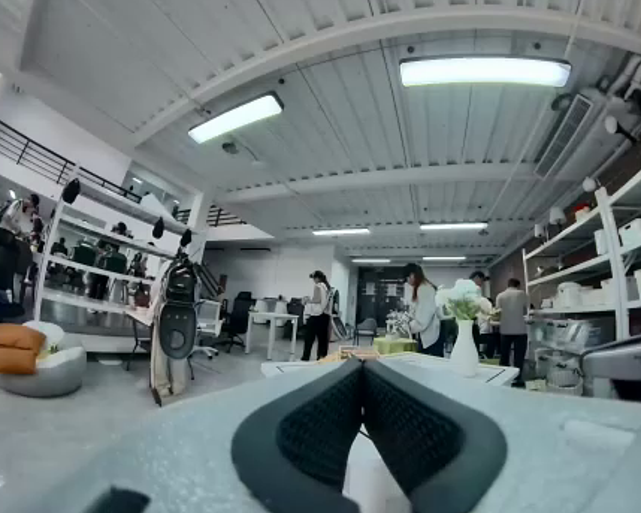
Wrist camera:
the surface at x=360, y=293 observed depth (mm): 5254
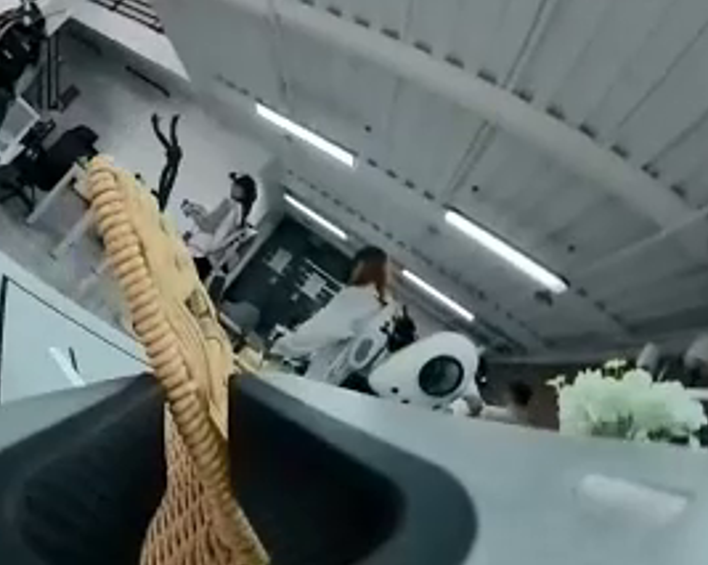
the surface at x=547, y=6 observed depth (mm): 1867
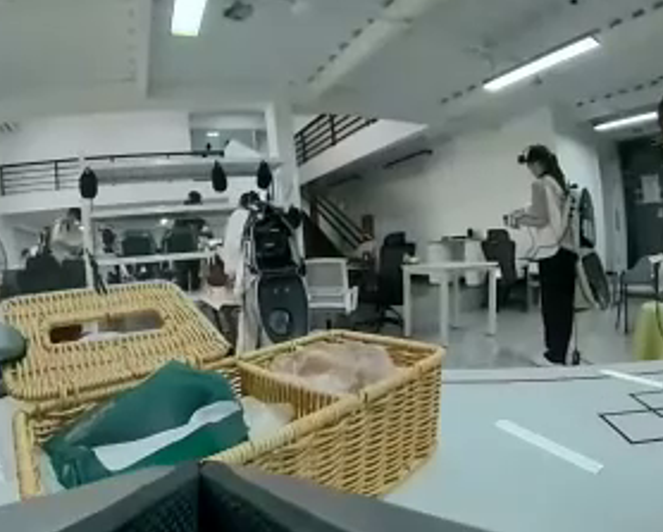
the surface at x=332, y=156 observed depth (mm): 5971
